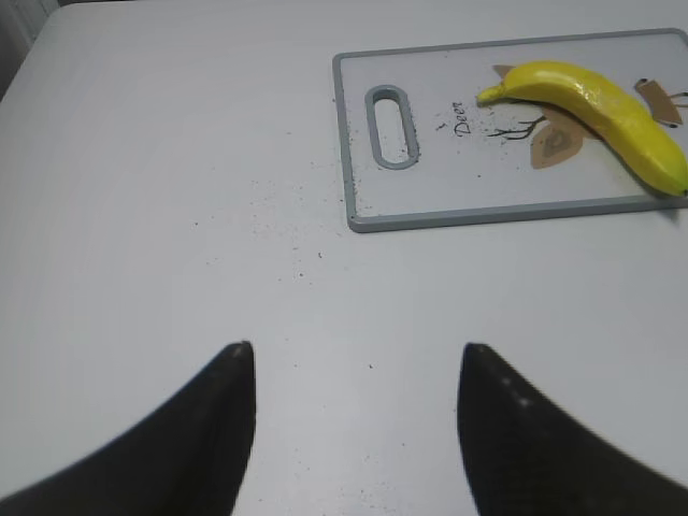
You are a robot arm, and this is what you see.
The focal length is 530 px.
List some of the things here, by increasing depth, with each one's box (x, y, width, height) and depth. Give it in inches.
1. yellow banana: [477, 61, 211, 135]; 17.0 in
2. white cutting board: [333, 29, 355, 202]; 17.2 in

